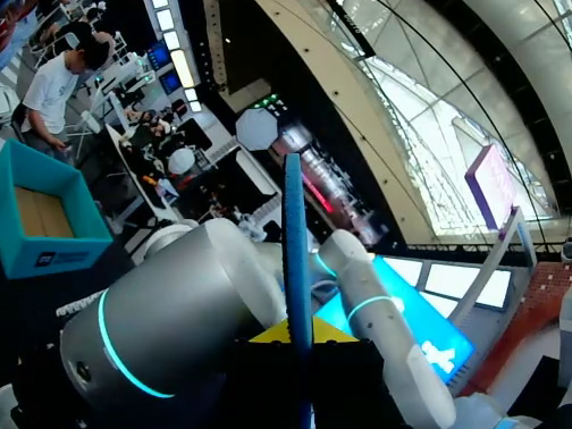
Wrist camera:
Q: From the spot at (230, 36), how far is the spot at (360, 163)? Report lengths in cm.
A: approx 530.6 cm
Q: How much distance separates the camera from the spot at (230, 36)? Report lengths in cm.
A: That's 543.1 cm.
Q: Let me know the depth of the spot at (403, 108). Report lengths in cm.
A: 468.5 cm from the camera.
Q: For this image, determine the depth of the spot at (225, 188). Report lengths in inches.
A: 246.8 in, roughly.
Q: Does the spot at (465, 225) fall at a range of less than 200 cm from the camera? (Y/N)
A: N
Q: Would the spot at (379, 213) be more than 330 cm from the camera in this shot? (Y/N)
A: Y
